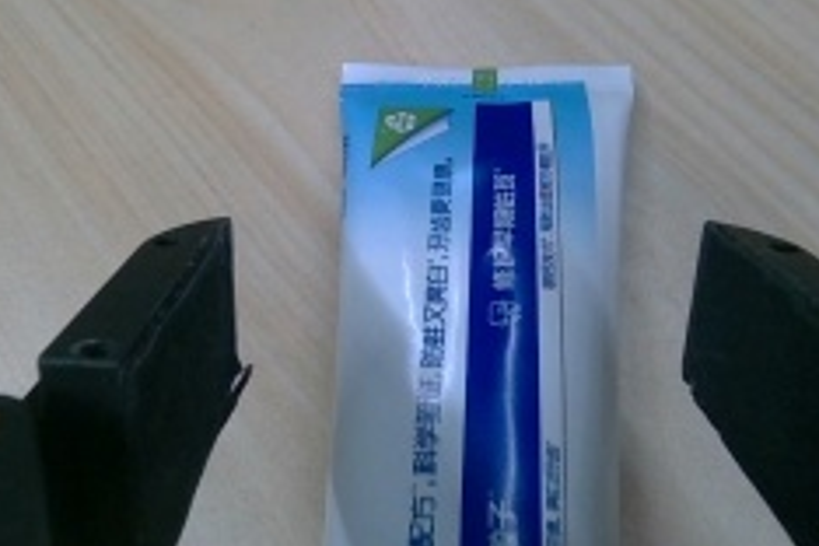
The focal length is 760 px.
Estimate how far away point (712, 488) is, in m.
0.13
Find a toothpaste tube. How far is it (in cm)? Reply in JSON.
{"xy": [474, 505], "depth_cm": 10.6}
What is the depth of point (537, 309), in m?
0.12
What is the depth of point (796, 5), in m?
0.16
